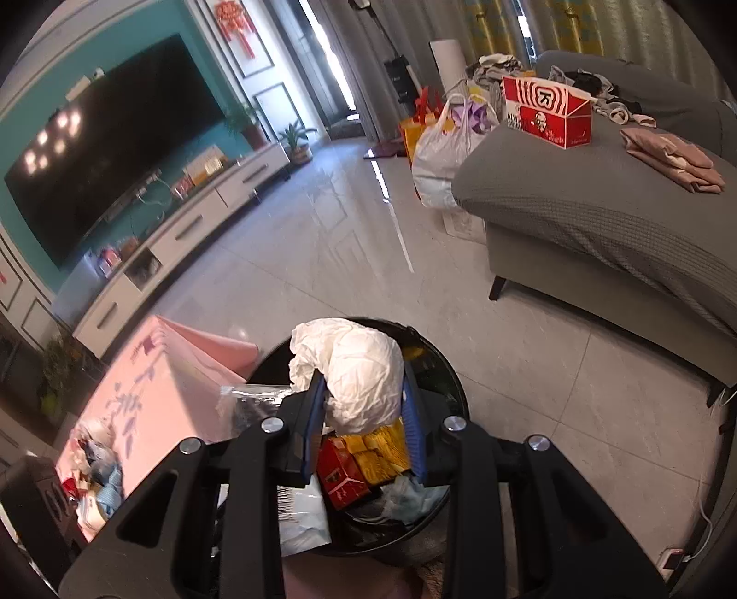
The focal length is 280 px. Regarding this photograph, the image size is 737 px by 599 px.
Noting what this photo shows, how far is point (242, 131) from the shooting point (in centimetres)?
180.2

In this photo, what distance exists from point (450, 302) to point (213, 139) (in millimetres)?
2065

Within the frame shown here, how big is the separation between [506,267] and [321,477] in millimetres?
569

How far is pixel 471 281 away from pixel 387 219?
0.516m

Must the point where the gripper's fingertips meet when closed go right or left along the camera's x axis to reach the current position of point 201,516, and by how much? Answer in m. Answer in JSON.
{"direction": "left", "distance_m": 0.042}

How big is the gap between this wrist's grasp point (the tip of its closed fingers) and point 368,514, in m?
0.275

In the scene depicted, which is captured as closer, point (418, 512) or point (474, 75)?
point (418, 512)

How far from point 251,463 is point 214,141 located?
2.340m

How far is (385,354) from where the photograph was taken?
10.4cm

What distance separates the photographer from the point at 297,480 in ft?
0.211

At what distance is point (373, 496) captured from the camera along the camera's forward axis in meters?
0.282

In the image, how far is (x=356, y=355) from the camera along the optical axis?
0.101m

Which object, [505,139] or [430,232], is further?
[430,232]

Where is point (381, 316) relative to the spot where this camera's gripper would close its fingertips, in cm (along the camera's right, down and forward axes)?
(4.6, 1.4, 70.0)

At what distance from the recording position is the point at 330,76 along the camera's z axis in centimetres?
203.6

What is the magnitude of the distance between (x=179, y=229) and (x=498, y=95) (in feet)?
6.184

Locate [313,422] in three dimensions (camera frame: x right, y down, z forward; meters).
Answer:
(-0.017, 0.039, 0.083)

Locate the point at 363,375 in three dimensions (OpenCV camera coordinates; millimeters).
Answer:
(-1, 27, 97)

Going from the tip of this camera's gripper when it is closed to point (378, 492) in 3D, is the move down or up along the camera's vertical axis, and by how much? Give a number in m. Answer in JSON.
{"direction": "down", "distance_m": 0.193}

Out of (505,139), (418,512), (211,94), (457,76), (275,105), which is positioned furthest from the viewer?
(275,105)

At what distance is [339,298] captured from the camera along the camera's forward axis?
3.095ft

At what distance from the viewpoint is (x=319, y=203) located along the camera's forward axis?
5.002ft

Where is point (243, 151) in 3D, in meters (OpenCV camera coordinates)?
(-0.967, -1.173, 1.879)

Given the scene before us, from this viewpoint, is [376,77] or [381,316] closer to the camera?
[381,316]

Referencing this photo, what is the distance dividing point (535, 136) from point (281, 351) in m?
0.623

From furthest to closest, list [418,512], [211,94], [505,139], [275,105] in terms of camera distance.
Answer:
[275,105]
[211,94]
[505,139]
[418,512]

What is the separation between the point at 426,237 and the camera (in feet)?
3.268
